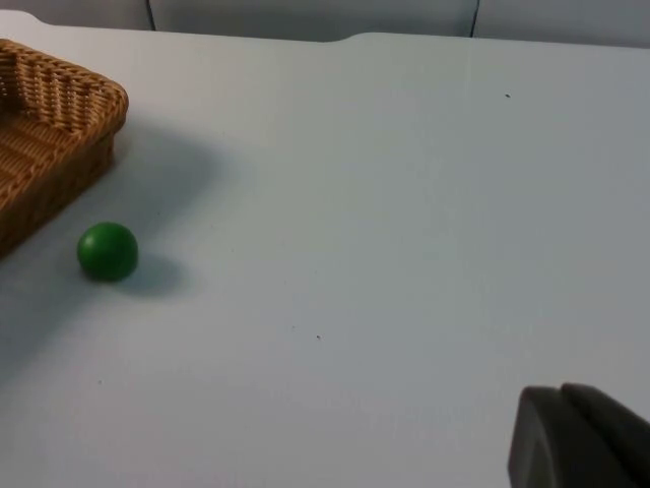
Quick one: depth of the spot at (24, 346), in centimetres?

45.2 cm

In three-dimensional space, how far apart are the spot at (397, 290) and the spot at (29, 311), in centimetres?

28.1 cm

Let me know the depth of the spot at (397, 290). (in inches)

19.3 in

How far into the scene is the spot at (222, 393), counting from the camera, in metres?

0.428 m

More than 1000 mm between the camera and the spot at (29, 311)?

No

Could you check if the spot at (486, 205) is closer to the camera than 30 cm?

No

